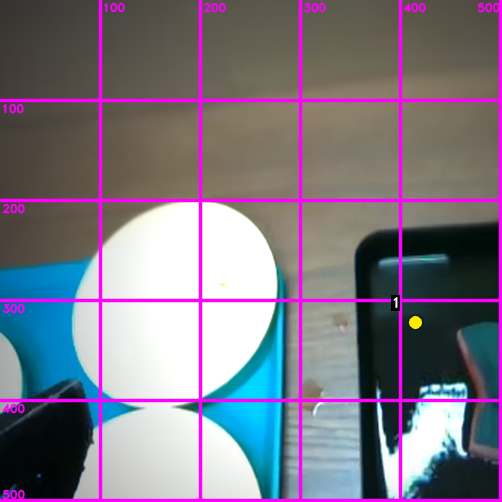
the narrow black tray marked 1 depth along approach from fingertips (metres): 0.260
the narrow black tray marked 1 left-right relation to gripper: right
